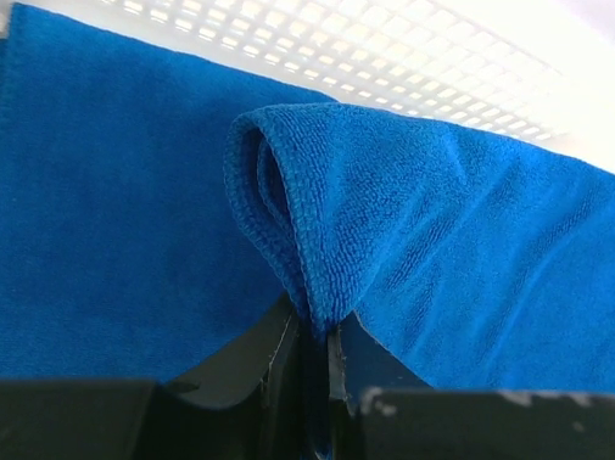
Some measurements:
In this picture, how far from the camera is point (234,381)? -> Approximately 76 millimeters.
From where the camera is, is point (572,314) the more distant one compared to point (27,108)? -> yes
Identify the one closer to the camera: point (534,72) or point (432,246). -> That's point (432,246).
How far into the scene is point (549,261), counting from the camera? -> I'd estimate 232 millimeters.
